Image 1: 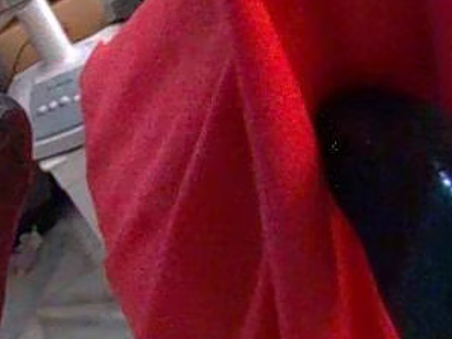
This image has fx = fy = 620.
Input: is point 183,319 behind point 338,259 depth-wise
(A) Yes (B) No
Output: A
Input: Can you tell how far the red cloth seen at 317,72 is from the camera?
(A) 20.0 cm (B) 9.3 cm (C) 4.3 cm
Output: B
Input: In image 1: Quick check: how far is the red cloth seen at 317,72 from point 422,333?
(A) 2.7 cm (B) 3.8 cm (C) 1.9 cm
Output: B
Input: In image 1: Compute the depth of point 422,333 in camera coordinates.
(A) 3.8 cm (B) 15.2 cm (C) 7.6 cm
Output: C
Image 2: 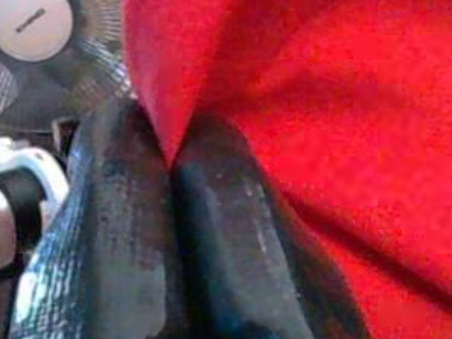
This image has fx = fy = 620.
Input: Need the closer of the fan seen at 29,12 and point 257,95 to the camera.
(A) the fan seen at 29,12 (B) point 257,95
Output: B
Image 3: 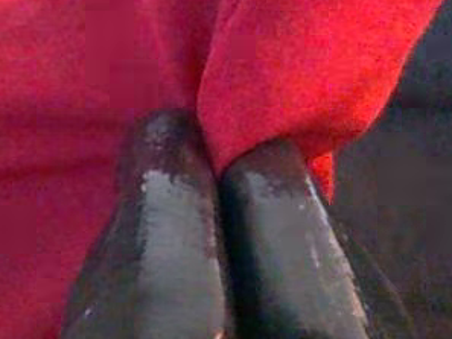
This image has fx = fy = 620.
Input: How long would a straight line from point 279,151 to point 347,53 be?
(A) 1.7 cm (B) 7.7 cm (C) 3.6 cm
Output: A
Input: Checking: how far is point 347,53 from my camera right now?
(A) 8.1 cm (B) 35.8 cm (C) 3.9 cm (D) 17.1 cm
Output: A
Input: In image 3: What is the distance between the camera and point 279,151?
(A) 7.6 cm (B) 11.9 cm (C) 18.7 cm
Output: A
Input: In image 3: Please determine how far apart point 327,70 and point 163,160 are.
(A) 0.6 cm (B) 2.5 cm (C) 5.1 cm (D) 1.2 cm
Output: B
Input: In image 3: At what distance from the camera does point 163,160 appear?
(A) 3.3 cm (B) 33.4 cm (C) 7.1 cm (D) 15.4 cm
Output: C
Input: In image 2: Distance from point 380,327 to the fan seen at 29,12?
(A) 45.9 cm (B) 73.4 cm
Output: B
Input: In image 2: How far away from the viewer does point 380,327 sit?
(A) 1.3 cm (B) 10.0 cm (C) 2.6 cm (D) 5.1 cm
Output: B
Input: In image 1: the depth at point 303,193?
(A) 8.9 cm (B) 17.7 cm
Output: A
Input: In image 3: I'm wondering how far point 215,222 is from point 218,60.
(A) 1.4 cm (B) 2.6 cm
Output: B
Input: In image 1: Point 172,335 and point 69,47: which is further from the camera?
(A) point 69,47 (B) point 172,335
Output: A
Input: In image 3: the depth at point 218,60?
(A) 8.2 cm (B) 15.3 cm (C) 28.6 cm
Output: A
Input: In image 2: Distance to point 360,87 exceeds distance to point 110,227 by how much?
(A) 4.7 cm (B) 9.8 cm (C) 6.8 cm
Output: A
